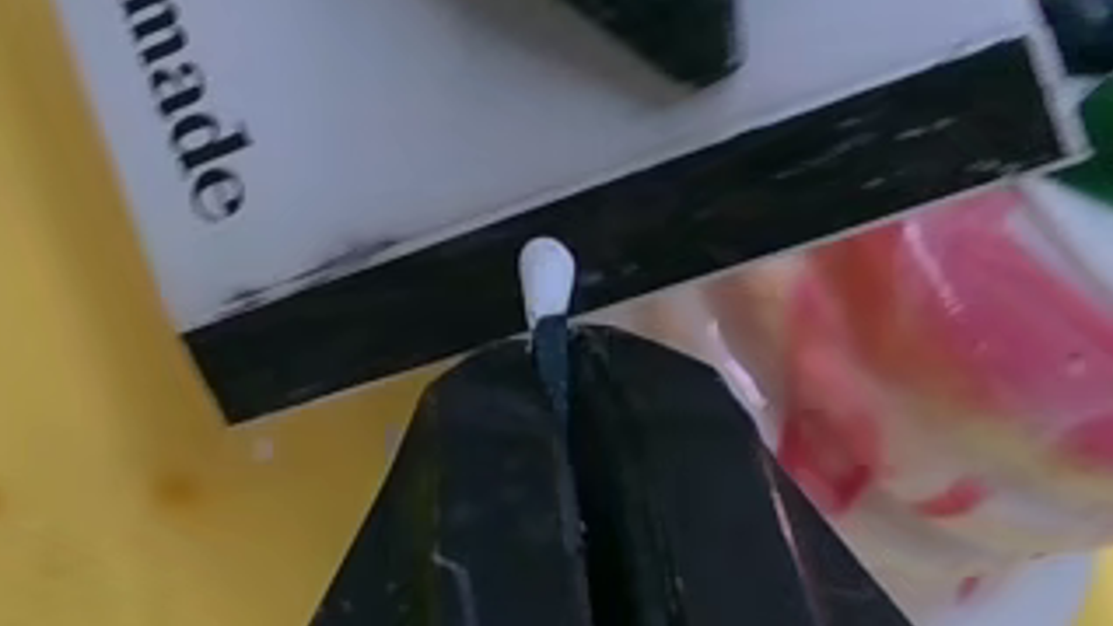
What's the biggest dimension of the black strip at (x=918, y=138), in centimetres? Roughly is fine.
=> 8 cm.
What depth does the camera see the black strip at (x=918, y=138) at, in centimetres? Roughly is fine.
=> 12 cm.
